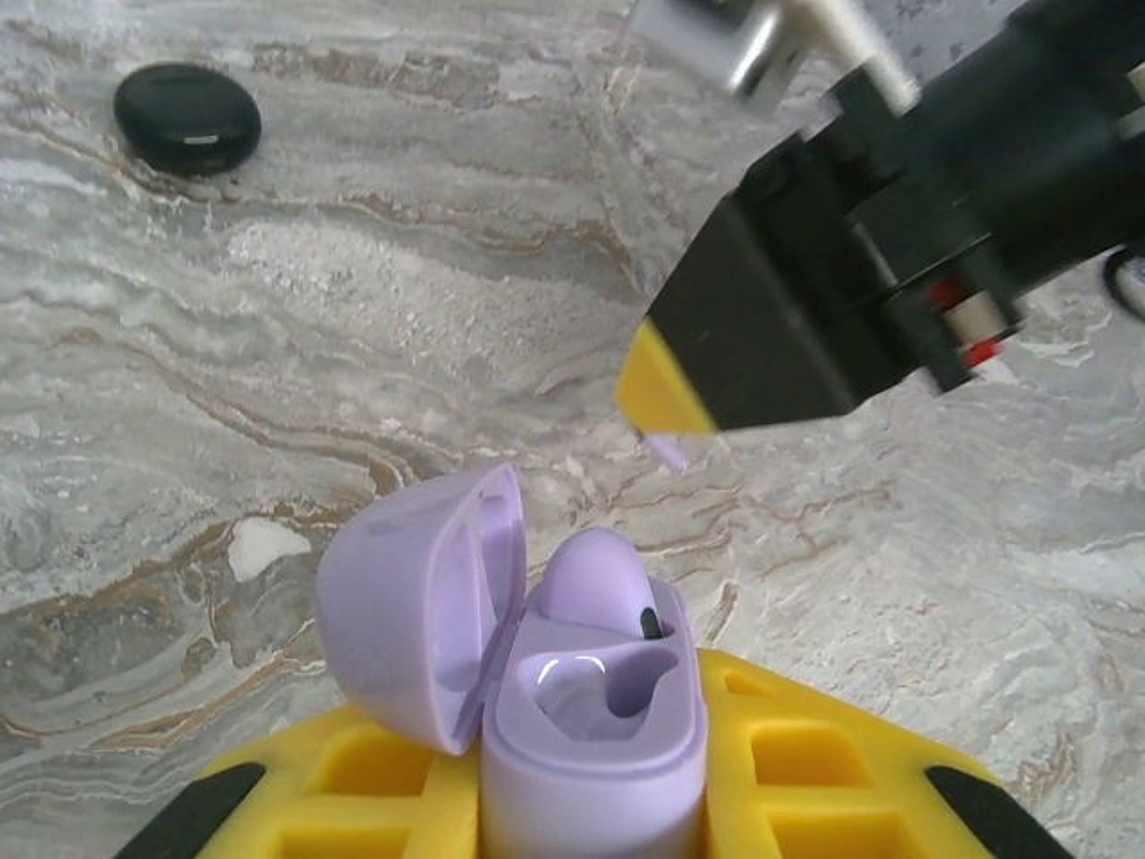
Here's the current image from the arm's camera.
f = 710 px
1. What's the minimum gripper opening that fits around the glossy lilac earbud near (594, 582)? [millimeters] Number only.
12
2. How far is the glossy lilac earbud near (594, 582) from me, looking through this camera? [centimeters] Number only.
8
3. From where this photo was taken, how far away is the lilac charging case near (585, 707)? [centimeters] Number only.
7
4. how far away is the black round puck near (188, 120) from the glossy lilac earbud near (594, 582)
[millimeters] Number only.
265
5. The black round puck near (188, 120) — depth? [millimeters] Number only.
256
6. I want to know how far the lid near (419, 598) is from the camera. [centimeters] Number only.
6
